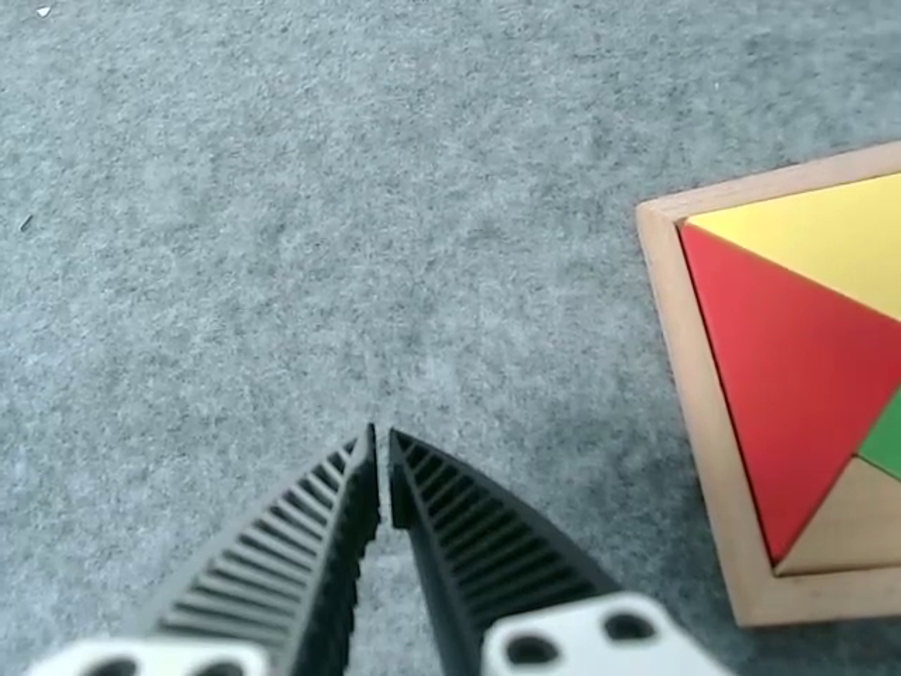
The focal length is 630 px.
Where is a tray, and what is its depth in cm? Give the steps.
Location: (704, 424)
Edges: (767, 172), (806, 621)
Apparent size = √((806 − 767)² + (621 − 172)²) = 451 px
True size ≈ 12.0 cm
Distance from the camera = focal length × true size ÷ apparent size = 630 × 12.0 ÷ 451 = 16.8 cm
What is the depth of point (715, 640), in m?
0.146
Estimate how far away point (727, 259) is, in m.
0.174
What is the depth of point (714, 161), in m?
0.193
